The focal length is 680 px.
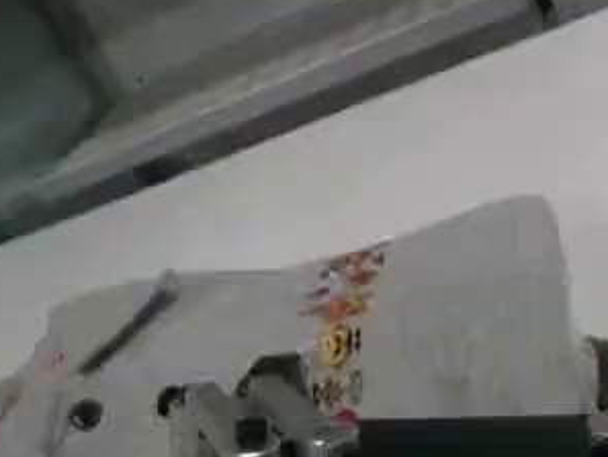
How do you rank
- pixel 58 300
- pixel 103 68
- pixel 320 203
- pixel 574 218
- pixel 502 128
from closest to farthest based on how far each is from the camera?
pixel 574 218
pixel 502 128
pixel 320 203
pixel 58 300
pixel 103 68

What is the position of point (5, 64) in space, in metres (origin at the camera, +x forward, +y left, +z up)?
(1.340, 0.530, 0.297)

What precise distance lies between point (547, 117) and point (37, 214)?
1.104 metres

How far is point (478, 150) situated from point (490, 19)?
1.764ft

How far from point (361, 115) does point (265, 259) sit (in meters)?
0.182

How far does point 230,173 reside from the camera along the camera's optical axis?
24.09 inches

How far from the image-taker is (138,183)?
1.565 meters

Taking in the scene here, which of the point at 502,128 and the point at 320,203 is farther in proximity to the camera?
the point at 320,203

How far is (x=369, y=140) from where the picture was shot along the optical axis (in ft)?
1.687

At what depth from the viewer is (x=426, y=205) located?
0.390 m

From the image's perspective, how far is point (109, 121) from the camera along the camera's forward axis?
4.655 feet

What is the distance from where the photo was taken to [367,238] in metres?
0.396

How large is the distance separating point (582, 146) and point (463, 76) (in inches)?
7.34

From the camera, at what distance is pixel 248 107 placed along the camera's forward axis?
1.069 m

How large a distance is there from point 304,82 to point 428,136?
57.7 centimetres

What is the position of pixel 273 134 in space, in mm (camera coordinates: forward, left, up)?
(1483, 60, 201)

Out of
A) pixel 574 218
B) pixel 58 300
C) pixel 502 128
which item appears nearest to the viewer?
pixel 574 218

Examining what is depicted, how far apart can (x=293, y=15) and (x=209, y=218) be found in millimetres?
912

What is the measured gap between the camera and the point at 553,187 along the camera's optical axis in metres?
0.336

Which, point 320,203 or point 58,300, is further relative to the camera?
point 58,300

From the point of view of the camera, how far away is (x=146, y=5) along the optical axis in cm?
143.4

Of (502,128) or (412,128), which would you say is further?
(412,128)

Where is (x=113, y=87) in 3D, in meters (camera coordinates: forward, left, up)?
(1.545, 0.397, 0.303)
